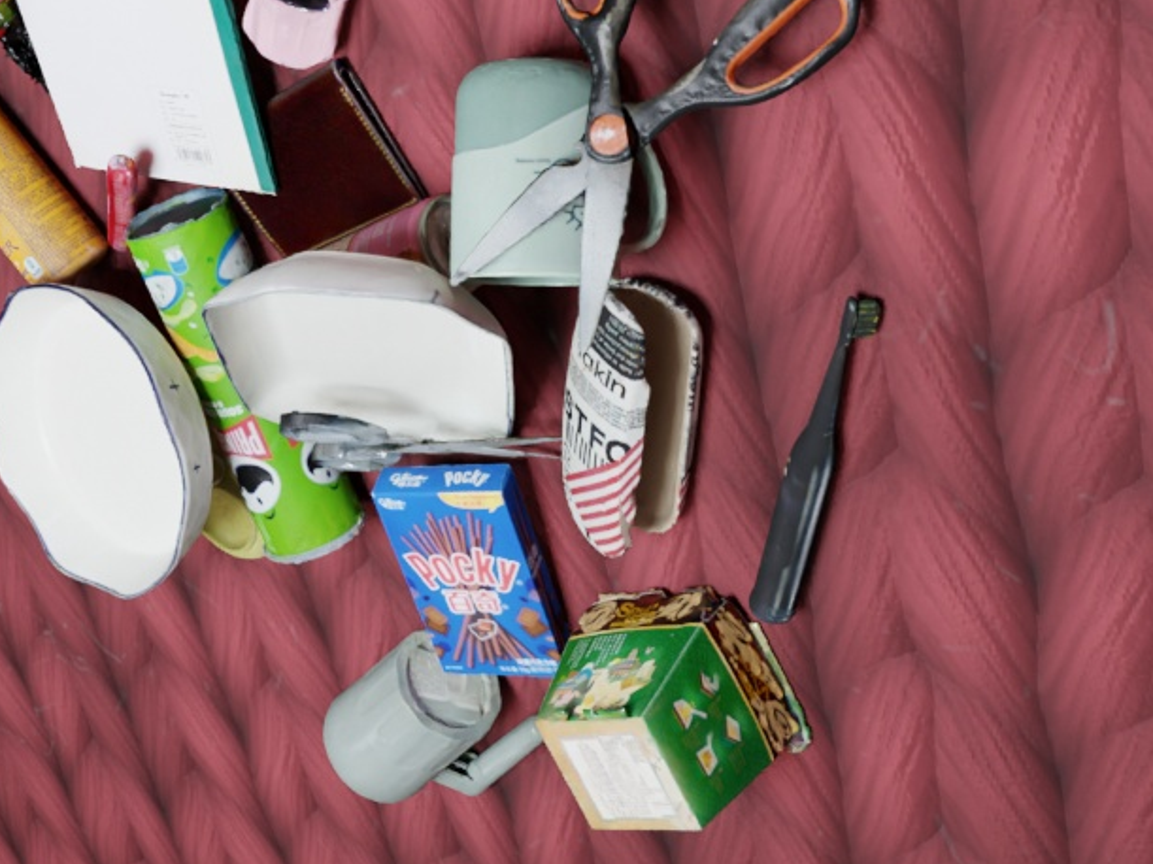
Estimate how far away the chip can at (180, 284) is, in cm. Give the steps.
Opposite edges: (167, 200), (324, 556)
Physical size parallel to the image plane: about 24.4 cm
Apparent size = sqrt((324 - 167)^2 + (556 - 200)^2) = 389 px
Focal length: about 1730 px
Depth = focal length * physical size / apparent size = 1730 * 24.4 / 389 = 108.5 cm
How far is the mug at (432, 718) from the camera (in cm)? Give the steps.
Opposite edges: (358, 794), (494, 676)
Physical size parallel to the image plane: about 11.9 cm
Apparent size = sqrt((494 - 358)^2 + (794 - 676)^2) = 180 px
Depth = focal length * physical size / apparent size = 1730 * 11.9 / 180 = 114.4 cm
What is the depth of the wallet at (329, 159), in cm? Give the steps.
Opposite edges: (238, 206), (388, 126)
Physical size parallel to the image plane: about 9.9 cm
Apparent size = sqrt((388 - 238)^2 + (206 - 126)^2) = 170 px
Depth = focal length * physical size / apparent size = 1730 * 9.9 / 170 = 100.7 cm
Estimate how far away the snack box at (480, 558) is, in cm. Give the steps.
Opposite edges: (434, 464), (513, 676)
Physical size parallel to the image plane: about 13.8 cm
Apparent size = sqrt((513 - 434)^2 + (676 - 464)^2) = 226 px
Depth = focal length * physical size / apparent size = 1730 * 13.8 / 226 = 105.6 cm
